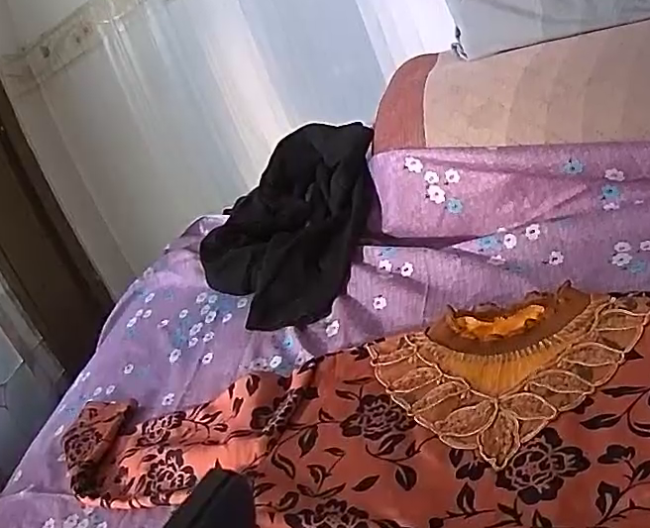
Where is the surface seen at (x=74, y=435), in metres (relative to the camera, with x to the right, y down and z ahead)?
(-0.340, 0.212, 0.737)

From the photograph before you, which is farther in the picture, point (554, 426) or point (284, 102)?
point (284, 102)

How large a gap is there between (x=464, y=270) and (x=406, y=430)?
0.822 ft

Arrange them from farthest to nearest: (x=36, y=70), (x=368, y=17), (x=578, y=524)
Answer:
1. (x=36, y=70)
2. (x=368, y=17)
3. (x=578, y=524)

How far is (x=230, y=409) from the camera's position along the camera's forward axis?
0.633m

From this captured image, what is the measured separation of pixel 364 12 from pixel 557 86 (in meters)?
0.412

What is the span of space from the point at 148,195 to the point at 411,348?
927 mm

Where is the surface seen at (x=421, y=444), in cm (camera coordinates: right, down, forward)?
(7.6, 14.9, 48.6)

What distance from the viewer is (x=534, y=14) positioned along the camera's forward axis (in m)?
0.774

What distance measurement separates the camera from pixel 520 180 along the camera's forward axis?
729mm

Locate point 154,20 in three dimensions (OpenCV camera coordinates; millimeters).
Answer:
(-364, -472, 1120)

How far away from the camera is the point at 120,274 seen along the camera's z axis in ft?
4.798

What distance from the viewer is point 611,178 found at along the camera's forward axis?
2.201 ft

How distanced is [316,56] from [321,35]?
42 mm

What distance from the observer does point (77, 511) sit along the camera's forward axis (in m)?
0.619

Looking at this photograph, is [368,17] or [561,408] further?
[368,17]

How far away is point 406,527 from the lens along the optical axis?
0.420 meters

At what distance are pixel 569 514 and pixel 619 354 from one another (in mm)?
166

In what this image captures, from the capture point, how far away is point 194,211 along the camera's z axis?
1.333 meters

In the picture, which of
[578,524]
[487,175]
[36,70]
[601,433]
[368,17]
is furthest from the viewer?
[36,70]

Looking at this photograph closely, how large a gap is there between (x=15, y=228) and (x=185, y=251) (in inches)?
18.49

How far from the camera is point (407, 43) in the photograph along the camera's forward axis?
99.5 cm

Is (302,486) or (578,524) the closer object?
(578,524)
